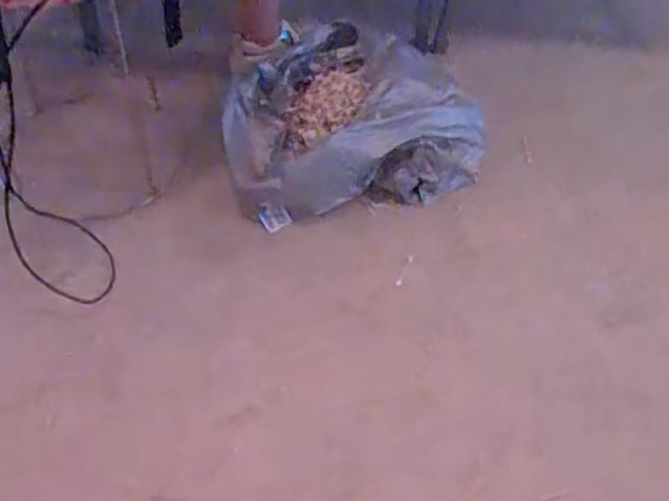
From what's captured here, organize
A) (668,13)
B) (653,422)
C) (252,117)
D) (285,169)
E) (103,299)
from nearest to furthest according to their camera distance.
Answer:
(653,422), (103,299), (285,169), (252,117), (668,13)

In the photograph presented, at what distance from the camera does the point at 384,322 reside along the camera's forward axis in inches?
40.51

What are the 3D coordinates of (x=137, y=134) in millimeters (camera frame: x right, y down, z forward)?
(-399, -235, 1343)

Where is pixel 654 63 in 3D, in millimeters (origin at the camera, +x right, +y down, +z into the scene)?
(773, -451, 1594)

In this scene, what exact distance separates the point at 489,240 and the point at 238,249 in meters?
0.443

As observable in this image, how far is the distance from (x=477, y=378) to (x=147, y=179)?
0.716 metres

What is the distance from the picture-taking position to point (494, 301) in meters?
1.086

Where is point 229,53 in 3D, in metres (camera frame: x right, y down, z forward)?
(-0.222, -0.414, 1.392)

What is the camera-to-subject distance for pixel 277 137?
4.272 feet

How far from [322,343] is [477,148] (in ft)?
1.759

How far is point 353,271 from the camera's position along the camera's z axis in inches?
42.86

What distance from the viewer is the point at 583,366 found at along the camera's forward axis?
1.007 metres

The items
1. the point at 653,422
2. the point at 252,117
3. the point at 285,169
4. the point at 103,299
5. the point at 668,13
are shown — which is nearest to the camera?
the point at 653,422

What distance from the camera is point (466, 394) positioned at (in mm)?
974

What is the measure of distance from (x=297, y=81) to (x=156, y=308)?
1.824ft

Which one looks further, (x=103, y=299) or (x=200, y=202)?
(x=200, y=202)

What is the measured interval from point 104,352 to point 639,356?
812 millimetres

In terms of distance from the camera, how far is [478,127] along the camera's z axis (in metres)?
1.270

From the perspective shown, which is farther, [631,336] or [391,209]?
[391,209]

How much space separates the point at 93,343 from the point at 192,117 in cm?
52.7

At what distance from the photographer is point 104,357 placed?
1.005 meters

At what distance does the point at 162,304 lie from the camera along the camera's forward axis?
3.492ft

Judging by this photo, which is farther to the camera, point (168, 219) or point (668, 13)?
point (668, 13)
